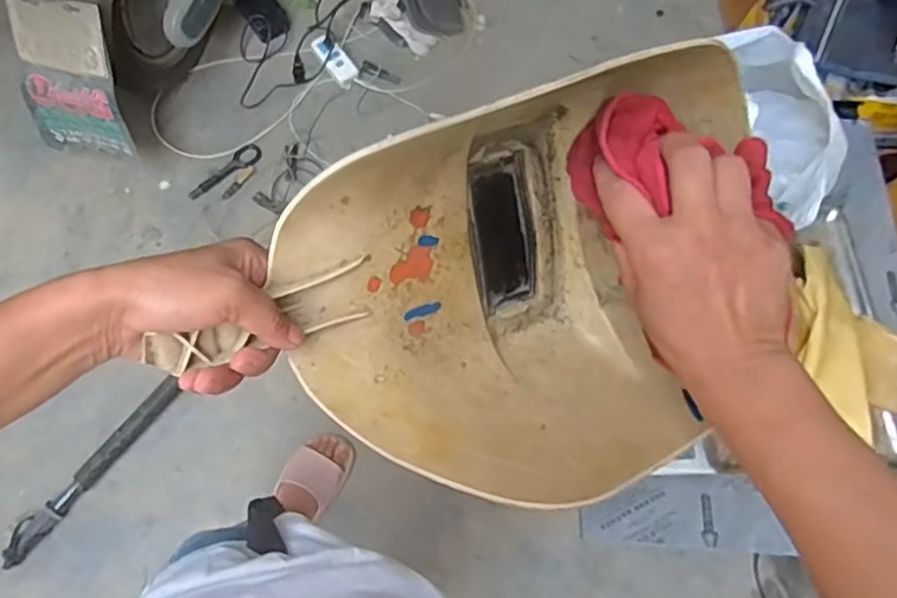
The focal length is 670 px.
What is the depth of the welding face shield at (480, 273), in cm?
40.7
